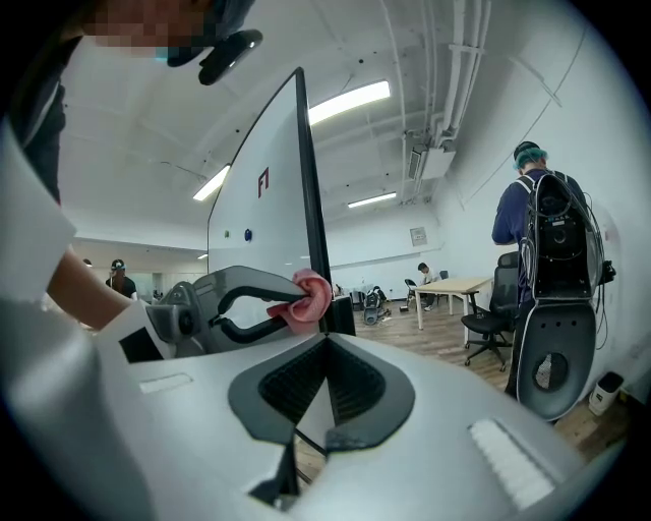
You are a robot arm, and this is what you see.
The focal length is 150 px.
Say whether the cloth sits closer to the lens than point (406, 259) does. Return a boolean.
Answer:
true
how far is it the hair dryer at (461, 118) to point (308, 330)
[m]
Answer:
not visible
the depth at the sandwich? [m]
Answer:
not in view
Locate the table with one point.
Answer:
(459, 287)
